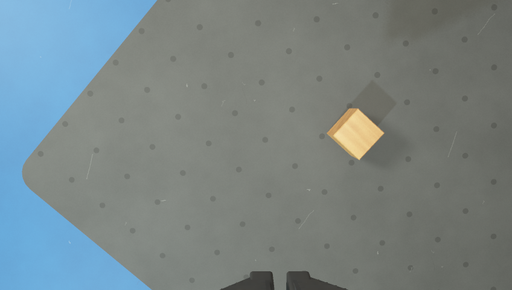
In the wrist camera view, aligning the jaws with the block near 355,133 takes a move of 6 centimeters to the right and 5 centimeters up.
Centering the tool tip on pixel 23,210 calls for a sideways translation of 18 centimeters to the left.
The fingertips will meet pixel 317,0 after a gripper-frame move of 4 centimeters to the right, 14 centimeters up and 14 centimeters forward.
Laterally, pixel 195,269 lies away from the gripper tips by 5 centimeters to the left.
